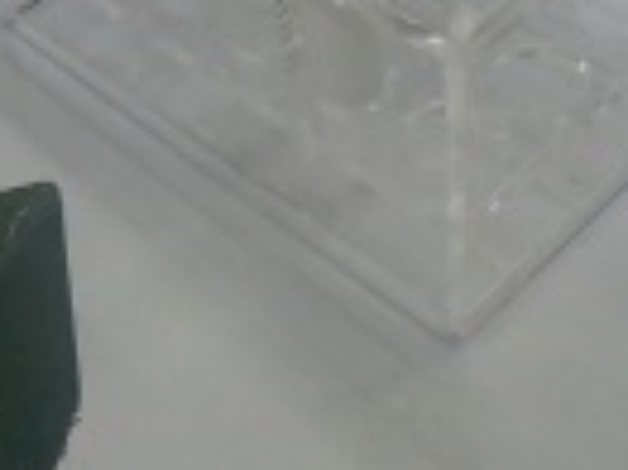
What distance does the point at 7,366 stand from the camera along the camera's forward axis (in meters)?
0.09

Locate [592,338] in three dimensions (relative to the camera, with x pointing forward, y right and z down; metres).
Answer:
(0.194, 0.052, 0.019)

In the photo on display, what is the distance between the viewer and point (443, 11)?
148 mm

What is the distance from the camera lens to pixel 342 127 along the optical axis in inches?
7.86

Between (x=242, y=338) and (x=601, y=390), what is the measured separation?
68 millimetres

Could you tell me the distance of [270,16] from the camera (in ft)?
0.61

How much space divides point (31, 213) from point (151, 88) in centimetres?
15.9

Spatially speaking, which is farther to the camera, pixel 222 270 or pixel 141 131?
pixel 141 131

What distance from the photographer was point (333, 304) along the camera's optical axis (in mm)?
205

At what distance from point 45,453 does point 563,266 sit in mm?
135

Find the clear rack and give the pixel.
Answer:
[486,165]

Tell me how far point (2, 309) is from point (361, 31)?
0.10m

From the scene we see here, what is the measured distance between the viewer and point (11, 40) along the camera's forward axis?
0.875ft

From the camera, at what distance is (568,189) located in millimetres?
213

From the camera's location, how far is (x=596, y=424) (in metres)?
0.18

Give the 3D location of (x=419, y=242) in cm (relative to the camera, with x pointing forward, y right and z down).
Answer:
(21.0, 2.1, 0.2)

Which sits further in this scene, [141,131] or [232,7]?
[141,131]
